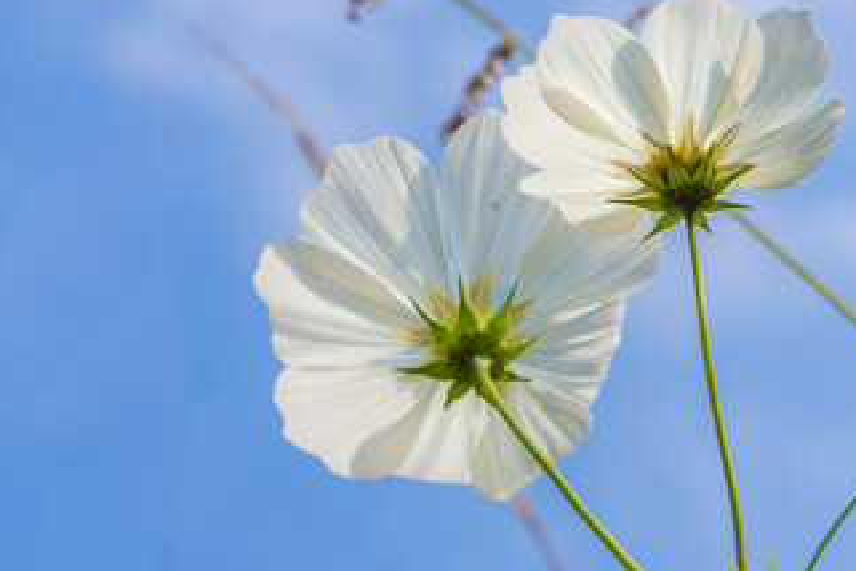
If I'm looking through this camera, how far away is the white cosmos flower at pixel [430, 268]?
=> The depth is 0.404 metres.
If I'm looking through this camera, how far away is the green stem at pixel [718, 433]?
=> The depth is 0.342 metres.
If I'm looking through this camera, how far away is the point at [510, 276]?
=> The depth is 0.402 metres.
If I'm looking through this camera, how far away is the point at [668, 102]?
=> The depth is 0.405 metres.
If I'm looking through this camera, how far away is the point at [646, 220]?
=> The depth is 0.395 metres.
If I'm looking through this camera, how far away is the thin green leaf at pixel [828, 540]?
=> The depth is 0.355 metres.
